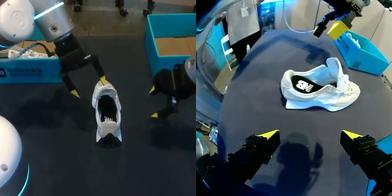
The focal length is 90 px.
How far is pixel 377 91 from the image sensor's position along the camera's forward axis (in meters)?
0.310

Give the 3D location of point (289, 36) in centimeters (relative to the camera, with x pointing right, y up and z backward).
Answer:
(-6.0, 48.7, -56.7)

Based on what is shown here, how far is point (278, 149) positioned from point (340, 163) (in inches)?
8.21

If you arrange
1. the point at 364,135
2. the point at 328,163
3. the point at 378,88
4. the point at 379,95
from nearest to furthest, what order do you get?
the point at 328,163 < the point at 364,135 < the point at 379,95 < the point at 378,88

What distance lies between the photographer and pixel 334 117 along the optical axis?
0.875ft

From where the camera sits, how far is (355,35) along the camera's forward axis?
42.9cm

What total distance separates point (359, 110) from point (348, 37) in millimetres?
416

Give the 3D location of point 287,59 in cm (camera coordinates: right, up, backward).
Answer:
(-3.7, 19.8, -41.5)

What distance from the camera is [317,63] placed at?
39.6cm

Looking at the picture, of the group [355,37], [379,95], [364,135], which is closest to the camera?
[364,135]

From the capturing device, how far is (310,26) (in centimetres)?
132.2

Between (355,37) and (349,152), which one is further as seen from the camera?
(355,37)

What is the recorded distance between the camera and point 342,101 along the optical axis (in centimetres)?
24.3

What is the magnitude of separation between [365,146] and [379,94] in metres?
0.483

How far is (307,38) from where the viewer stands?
0.544 metres

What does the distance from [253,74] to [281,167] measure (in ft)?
1.304

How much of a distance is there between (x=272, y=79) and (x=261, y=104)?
4.70 inches

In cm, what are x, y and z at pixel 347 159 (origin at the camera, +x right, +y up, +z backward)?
(16.5, -21.0, -19.1)

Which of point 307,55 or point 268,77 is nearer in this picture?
point 268,77

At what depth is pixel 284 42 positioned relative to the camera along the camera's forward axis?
518mm

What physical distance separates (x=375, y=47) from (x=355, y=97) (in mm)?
556

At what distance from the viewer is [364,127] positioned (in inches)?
9.30

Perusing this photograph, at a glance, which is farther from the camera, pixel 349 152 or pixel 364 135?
pixel 364 135
